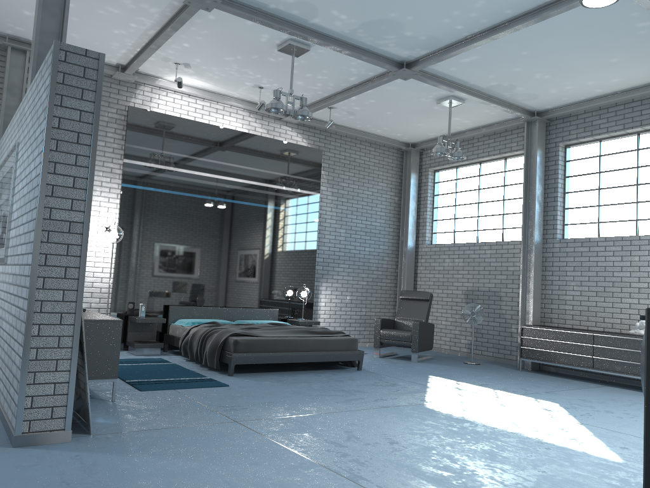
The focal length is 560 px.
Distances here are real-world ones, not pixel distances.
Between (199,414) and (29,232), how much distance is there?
187cm

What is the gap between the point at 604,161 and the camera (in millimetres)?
8331

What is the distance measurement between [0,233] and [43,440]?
8.25ft

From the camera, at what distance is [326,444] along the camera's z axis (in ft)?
12.5

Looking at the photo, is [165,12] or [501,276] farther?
[501,276]

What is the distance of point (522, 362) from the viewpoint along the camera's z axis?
328 inches

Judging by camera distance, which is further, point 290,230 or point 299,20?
point 290,230

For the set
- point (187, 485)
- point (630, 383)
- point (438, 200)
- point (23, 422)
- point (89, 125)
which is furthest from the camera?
point (438, 200)

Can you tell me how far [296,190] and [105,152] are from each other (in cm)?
314

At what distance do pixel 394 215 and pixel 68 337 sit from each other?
826 cm

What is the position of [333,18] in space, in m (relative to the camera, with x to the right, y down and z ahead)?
(0.09, -2.47, 6.17)

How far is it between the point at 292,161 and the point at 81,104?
6.14 meters

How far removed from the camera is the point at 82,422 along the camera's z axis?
3889mm

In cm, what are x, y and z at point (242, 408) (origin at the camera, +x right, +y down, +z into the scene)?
(-69, 138, 473)

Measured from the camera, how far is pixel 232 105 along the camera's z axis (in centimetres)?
920

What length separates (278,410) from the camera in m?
4.74

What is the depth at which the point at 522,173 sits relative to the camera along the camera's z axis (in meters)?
9.50

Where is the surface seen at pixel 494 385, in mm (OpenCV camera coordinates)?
(2057, 1711, 6818)

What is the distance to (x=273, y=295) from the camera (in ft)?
30.7

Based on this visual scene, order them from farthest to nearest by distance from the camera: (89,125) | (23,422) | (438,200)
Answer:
(438,200)
(89,125)
(23,422)

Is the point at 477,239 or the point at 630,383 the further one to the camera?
the point at 477,239

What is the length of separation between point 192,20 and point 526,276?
6036mm

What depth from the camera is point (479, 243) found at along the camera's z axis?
985 cm
